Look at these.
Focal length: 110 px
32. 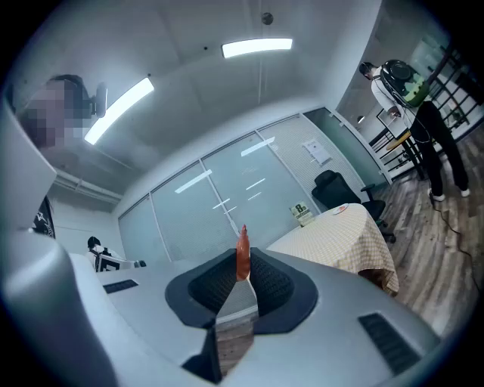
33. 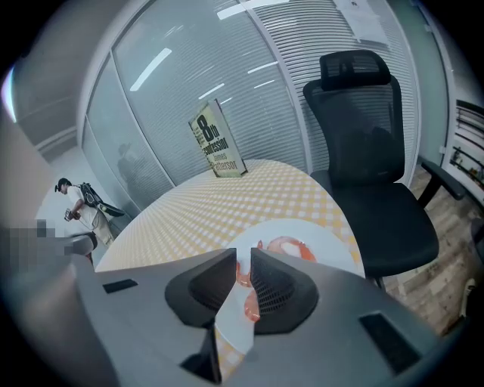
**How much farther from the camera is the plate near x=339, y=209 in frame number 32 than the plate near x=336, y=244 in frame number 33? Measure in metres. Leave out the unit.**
0.68

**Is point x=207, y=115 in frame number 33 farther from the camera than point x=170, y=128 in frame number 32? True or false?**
False.

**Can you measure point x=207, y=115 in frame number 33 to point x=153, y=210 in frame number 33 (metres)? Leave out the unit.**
0.54

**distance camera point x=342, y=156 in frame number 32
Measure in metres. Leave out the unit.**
1.61

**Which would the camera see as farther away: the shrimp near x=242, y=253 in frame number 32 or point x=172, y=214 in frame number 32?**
point x=172, y=214 in frame number 32

